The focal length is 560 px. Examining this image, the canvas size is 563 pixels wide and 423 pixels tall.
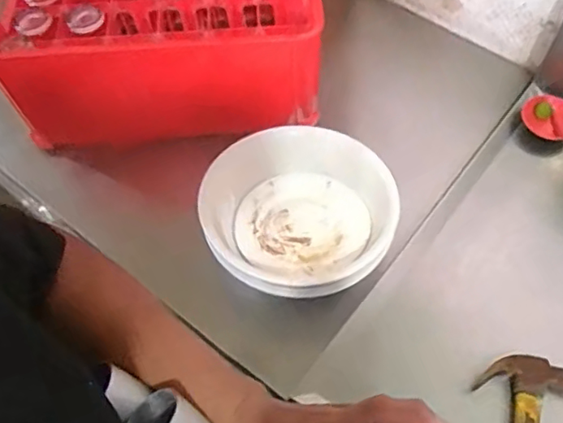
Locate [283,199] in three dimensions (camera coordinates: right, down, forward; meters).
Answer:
(0.003, -0.018, 0.870)

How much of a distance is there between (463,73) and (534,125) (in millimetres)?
171

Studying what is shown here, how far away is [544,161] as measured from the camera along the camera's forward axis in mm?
876

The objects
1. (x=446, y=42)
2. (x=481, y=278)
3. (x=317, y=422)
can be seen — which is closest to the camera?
(x=317, y=422)

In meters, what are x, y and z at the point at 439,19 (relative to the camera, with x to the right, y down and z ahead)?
(0.299, -0.363, 1.057)

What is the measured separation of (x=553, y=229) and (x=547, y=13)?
0.359 meters

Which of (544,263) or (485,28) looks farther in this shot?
(485,28)

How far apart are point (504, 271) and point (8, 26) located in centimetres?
83.5

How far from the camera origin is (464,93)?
96.5 centimetres

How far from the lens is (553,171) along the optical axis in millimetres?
870

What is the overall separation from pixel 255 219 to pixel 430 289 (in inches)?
10.57

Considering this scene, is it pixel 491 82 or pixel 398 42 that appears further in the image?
pixel 398 42

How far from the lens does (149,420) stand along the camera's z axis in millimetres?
407

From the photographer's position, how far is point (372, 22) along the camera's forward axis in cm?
113.6

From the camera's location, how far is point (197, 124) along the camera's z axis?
1007mm

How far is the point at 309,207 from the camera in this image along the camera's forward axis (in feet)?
2.780

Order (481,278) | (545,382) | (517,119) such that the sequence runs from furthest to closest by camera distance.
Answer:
(517,119) → (481,278) → (545,382)

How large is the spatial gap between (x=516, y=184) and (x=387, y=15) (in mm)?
468

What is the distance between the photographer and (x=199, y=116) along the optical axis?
3.264 ft

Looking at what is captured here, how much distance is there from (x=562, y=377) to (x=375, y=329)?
0.233 metres

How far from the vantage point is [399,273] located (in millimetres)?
779

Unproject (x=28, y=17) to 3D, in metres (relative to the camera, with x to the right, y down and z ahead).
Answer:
(-0.408, -0.313, 0.922)

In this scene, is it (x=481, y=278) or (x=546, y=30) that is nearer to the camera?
(x=481, y=278)
